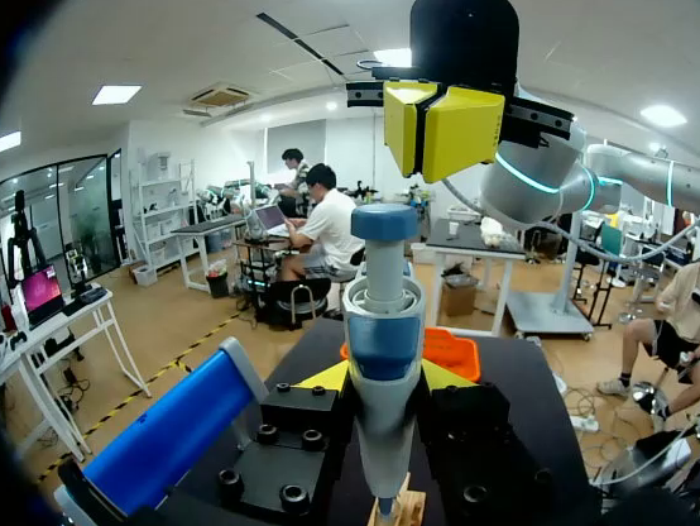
checking depth order, pixel (551,358) or pixel (440,311) nearer the camera?
=> Pixel (551,358).
Let me check the distance from pixel (317,348) to pixel (235,428).
=> 37 centimetres.
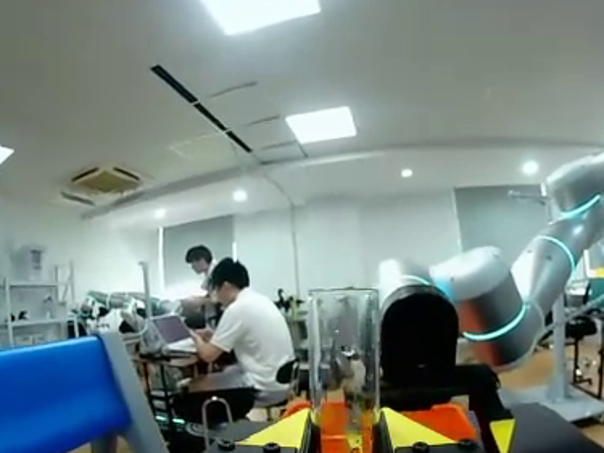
checking depth order, pixel (467,305) or pixel (203,155) nearer the camera?
=> Pixel (467,305).
Let me check the distance from pixel (467,305) to pixel (258,241).
=> 543 centimetres.
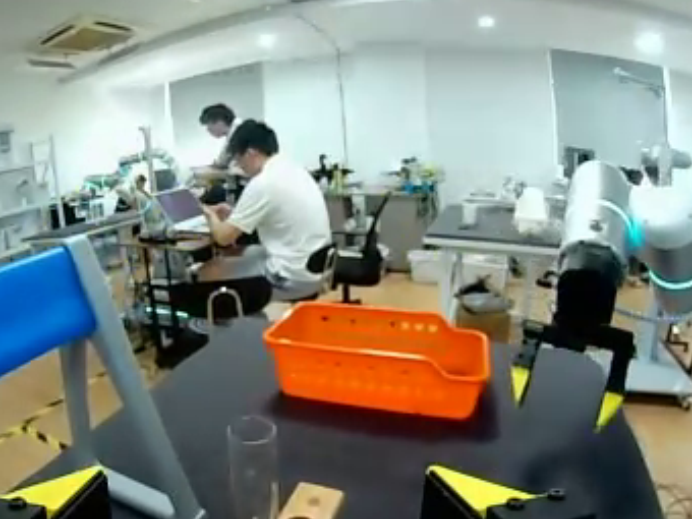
checking depth order, the tube at (255,509) or pixel (489,106) nearer the camera?
=> The tube at (255,509).
Let me check the distance from pixel (347,318) to the tube at (255,509).
=> 50 centimetres.
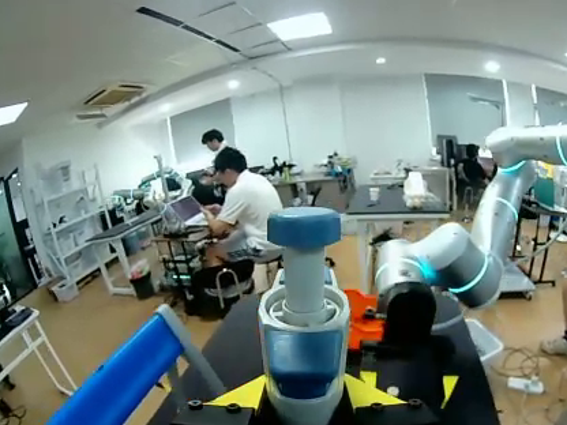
checking depth order, pixel (507,240) or pixel (105,160) nearer the camera?
=> Pixel (507,240).
Let me check the distance from pixel (514,357) to pixel (105,160).
=> 625 centimetres.
